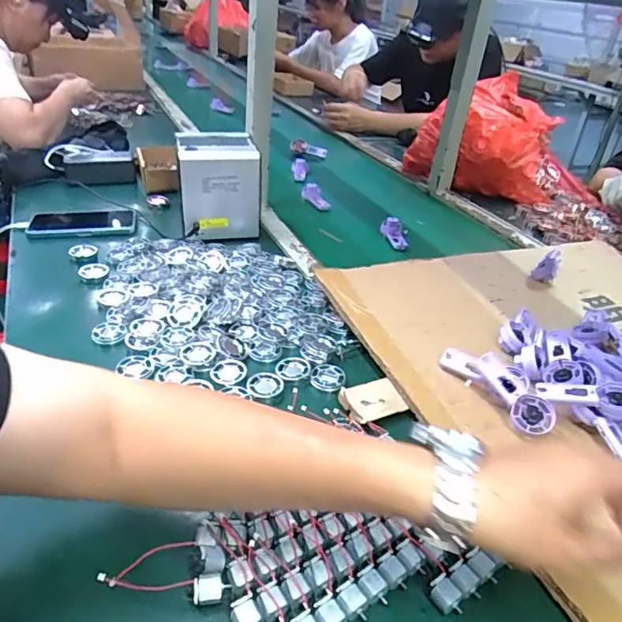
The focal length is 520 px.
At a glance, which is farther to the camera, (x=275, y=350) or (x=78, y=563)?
(x=275, y=350)

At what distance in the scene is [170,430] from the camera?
13.88 inches

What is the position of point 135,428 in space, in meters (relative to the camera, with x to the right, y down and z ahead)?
(-0.118, 0.079, 0.350)

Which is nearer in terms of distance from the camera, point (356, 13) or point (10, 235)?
point (10, 235)

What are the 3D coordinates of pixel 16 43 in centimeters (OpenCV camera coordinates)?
(-73.8, -67.0, 130.8)

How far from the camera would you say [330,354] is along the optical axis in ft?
2.001

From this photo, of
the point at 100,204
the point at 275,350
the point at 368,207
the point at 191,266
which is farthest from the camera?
the point at 368,207

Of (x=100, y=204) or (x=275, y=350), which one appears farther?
(x=100, y=204)

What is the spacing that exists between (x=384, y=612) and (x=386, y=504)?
109mm

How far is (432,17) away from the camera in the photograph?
1602 mm

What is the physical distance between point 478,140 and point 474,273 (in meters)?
0.499

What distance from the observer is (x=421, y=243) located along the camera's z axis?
3.097 ft

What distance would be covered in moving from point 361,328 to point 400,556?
0.284m

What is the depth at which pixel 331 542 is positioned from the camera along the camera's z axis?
0.407 meters

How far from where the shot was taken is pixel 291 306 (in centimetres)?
68.6

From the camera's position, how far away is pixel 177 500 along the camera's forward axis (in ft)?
1.168

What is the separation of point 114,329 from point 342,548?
1.269 ft

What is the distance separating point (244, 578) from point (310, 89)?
1945 millimetres

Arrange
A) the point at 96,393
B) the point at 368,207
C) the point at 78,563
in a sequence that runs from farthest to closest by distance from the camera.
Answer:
1. the point at 368,207
2. the point at 78,563
3. the point at 96,393

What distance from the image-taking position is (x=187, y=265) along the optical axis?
2.443 feet

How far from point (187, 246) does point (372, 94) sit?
5.377 feet

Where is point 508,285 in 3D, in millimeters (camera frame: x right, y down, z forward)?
(290, -38, 765)

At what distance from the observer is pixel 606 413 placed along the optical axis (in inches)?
20.26
